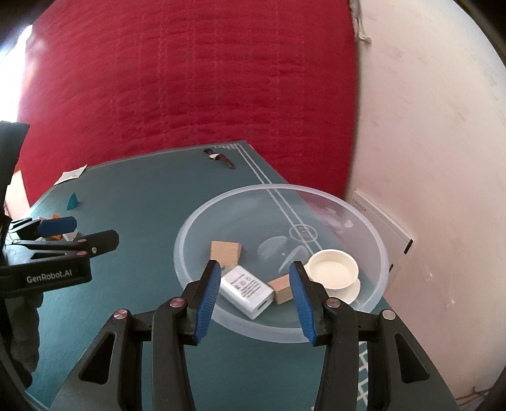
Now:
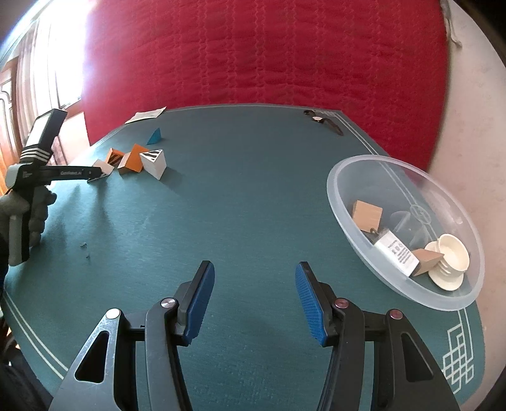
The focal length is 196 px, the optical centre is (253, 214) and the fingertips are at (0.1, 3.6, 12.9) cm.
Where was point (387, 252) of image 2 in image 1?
[228, 289]
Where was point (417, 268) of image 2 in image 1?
[272, 298]
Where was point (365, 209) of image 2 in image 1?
[221, 248]
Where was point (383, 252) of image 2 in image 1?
[223, 290]
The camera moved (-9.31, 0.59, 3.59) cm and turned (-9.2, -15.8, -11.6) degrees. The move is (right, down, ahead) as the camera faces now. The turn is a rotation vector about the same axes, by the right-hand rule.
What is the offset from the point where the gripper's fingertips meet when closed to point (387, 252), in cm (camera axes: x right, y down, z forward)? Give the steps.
Match in image 1: (228, 289)
Lens distortion: too large to triangulate
Depth ≈ 12.8 cm
Right of the camera ≈ 10.7 cm
Down from the camera ≈ 3.0 cm
Offset = (right, down, depth) - fingertips = (10.7, 3.0, 12.8) - (0.1, 3.6, 12.9) = (10.6, -0.6, -0.1) cm
Between the fingers? no
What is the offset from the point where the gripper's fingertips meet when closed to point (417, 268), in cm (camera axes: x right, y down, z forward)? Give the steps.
Match in image 1: (272, 298)
Lens distortion: too large to triangulate
Depth ≈ 12.2 cm
Right of the camera ≈ 14.4 cm
Down from the camera ≈ 4.7 cm
Offset = (right, down, depth) - fingertips = (14.4, 4.7, 12.2) - (0.1, 3.6, 12.9) = (14.3, 1.1, -0.7) cm
Between the fingers? no
